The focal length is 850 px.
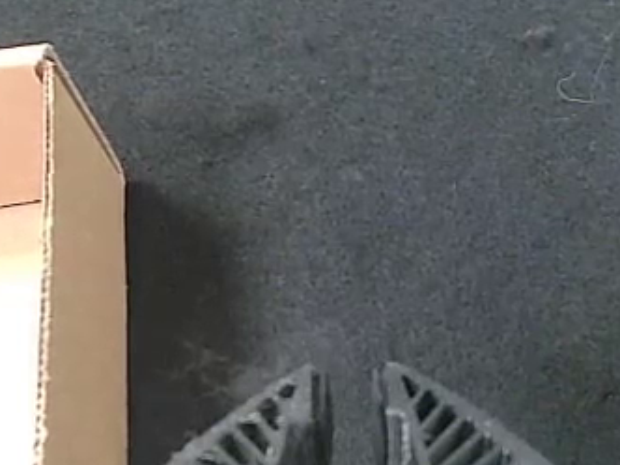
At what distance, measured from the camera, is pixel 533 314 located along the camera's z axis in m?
0.21

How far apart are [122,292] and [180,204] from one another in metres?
0.03

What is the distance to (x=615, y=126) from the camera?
9.12 inches

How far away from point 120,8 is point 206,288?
0.11 metres

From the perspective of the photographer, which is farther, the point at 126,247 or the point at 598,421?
the point at 126,247

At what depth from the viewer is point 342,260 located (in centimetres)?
22.4

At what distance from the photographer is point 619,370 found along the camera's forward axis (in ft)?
0.64

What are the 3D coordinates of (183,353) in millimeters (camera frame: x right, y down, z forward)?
(-32, 31, 220)

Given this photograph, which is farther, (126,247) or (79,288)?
(126,247)

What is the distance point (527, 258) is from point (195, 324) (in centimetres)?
8.8

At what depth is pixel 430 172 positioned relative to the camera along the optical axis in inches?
9.21

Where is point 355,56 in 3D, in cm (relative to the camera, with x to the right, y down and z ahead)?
(1.4, -5.3, 26.1)

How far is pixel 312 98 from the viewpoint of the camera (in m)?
0.26

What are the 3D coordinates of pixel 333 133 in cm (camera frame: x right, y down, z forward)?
(0.7, -2.8, 24.7)

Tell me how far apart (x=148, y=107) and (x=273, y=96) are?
38mm

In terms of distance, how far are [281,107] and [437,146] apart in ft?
0.16

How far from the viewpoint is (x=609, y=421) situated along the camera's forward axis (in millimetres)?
191

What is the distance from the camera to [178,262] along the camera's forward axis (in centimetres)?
23.4

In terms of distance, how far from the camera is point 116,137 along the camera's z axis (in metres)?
0.26

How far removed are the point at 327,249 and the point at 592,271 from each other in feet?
0.23

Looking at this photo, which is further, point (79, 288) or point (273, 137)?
point (273, 137)
